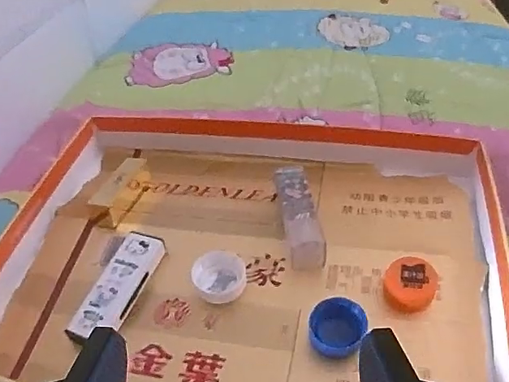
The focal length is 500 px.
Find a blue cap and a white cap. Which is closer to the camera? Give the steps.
Blue cap: pixel (338, 326), depth ≈ 25.6 cm
White cap: pixel (217, 275), depth ≈ 28.3 cm
Compare the depths: 25.6 < 28.3
Answer: blue cap
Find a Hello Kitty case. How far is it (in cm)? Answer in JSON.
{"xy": [116, 281], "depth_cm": 28.0}
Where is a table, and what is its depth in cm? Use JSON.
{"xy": [338, 58], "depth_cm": 50.2}
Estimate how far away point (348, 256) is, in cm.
29.3
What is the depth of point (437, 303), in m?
0.264
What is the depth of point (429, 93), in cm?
44.0
